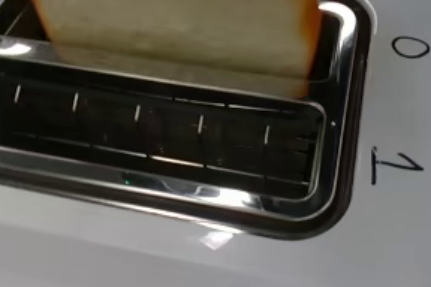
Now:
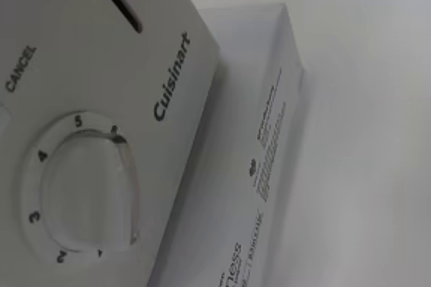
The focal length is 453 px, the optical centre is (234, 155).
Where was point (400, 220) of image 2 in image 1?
out of view
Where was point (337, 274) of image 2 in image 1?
out of view
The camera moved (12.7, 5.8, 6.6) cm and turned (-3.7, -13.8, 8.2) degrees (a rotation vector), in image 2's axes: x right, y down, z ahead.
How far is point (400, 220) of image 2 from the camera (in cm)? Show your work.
Same point in image 1: out of view, so can't triangulate
Depth by eye ≈ 22.6 cm
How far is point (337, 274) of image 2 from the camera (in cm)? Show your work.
Same point in image 1: out of view, so can't triangulate
Depth by eye ≈ 22.4 cm
